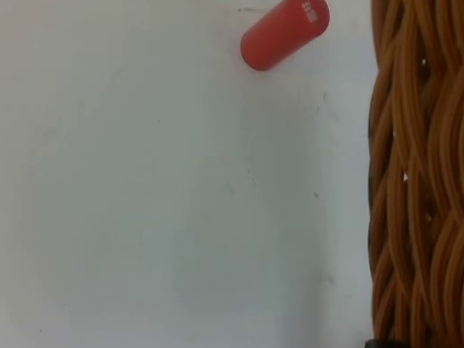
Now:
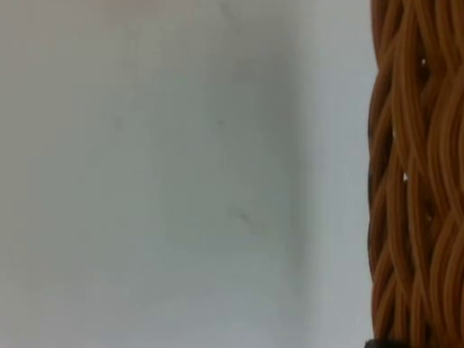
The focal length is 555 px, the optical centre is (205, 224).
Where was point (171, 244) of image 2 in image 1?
[275, 305]
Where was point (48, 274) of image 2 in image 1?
[174, 319]
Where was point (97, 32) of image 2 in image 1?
[233, 118]
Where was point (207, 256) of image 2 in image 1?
[305, 319]
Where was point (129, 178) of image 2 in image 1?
[246, 243]
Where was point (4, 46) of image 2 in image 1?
[160, 125]
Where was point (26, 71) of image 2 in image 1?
[175, 146]
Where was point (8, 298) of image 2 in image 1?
[140, 336]
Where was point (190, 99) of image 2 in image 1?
[301, 180]
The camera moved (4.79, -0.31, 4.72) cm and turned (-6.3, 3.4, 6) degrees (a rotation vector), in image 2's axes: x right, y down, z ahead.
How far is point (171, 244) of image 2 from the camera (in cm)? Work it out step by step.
In image 1: (275, 305)
Lens distortion: small
Corrected for the turn = (275, 305) rotated by (6.3, -3.4, -6) degrees = (246, 237)
Parallax in x = 246 - 171 = 75 px
Pixels from centre = 246 - 205 = 41 px
Depth = (focal length * move right - pixels from centre * move ahead) / parallax = (555 * 4.79 - 41 * 4.72) / 75 = (2658.45 - 193.52) / 75 = 2464.93 / 75 = 32.9 cm
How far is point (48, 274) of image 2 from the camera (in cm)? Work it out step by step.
In image 1: (174, 319)
Lens distortion: small
Corrected for the turn = (174, 319) rotated by (6.3, -3.4, -6) degrees = (148, 262)
Parallax in x = 148 - 48 = 100 px
Pixels from centre = 148 - 205 = -57 px
Depth = (focal length * move right - pixels from centre * move ahead) / parallax = (555 * 4.79 - (-57) * 4.72) / 100 = (2658.45 - (-269.04)) / 100 = 2927.49 / 100 = 29.3 cm
